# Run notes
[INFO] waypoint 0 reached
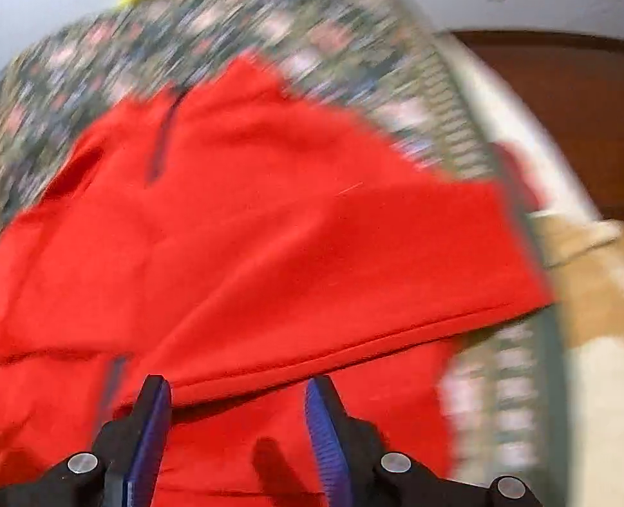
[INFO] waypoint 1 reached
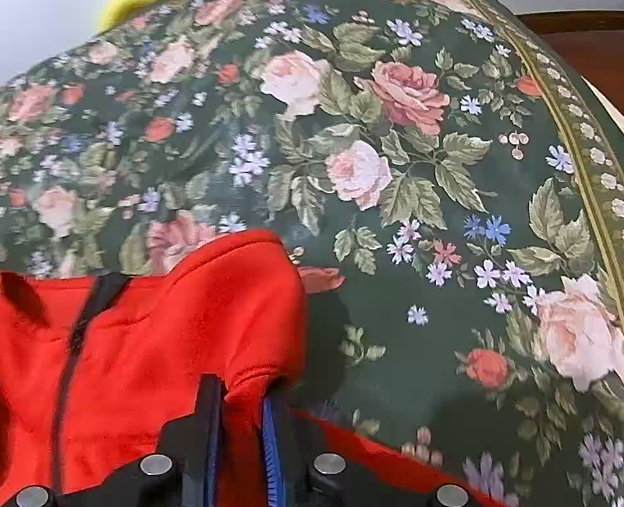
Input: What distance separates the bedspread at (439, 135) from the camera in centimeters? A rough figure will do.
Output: 22 centimeters from the camera.
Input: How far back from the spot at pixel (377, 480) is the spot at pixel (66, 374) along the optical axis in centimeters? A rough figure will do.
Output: by 8 centimeters
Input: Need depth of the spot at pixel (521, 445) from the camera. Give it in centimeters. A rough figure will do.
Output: Somewhere near 13 centimeters.
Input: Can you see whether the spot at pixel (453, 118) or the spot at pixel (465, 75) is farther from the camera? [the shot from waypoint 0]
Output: I think the spot at pixel (465, 75).
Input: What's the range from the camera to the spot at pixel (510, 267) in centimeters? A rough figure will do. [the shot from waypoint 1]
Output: Maybe 18 centimeters.
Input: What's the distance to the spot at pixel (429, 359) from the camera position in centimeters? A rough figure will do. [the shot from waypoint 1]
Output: About 15 centimeters from the camera.
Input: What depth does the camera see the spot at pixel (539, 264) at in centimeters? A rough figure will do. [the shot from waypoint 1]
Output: The camera is 18 centimeters from the spot at pixel (539, 264).
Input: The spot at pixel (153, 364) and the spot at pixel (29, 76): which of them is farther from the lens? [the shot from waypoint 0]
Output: The farther one is the spot at pixel (29, 76).
